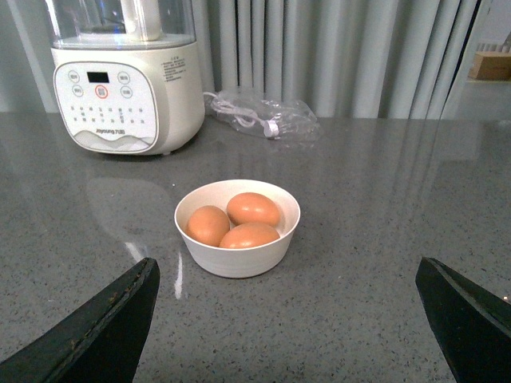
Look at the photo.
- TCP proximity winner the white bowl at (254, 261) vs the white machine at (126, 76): white bowl
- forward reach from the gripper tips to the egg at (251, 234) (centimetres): 15
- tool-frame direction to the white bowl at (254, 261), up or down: down
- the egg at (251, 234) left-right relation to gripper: left
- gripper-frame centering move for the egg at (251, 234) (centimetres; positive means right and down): [-1, 10]
